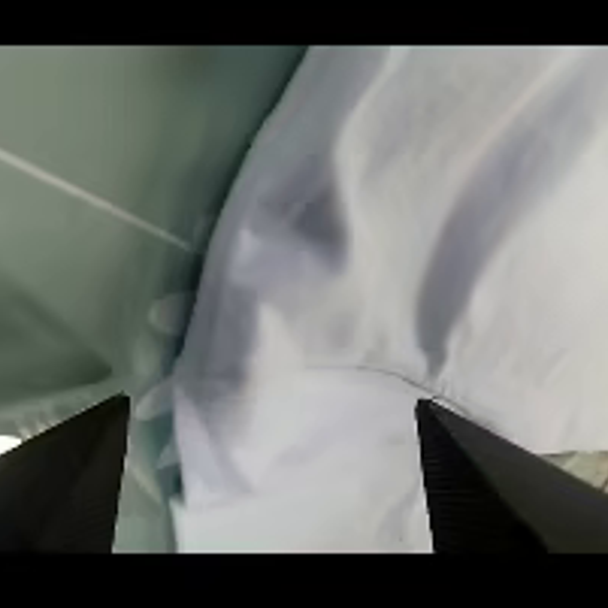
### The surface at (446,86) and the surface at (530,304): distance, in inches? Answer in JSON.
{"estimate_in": 6.4}

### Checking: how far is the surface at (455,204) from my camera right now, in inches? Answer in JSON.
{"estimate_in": 10.3}

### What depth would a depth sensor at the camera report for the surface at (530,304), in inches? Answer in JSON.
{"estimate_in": 13.9}

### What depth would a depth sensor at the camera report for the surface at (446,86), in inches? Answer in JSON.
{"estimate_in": 8.7}

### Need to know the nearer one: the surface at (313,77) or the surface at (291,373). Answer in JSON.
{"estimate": "surface at (313,77)"}

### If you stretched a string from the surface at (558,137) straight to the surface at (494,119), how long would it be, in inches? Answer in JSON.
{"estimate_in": 2.2}

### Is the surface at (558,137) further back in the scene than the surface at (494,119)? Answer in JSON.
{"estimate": true}

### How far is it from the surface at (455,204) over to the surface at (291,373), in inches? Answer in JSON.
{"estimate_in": 3.4}

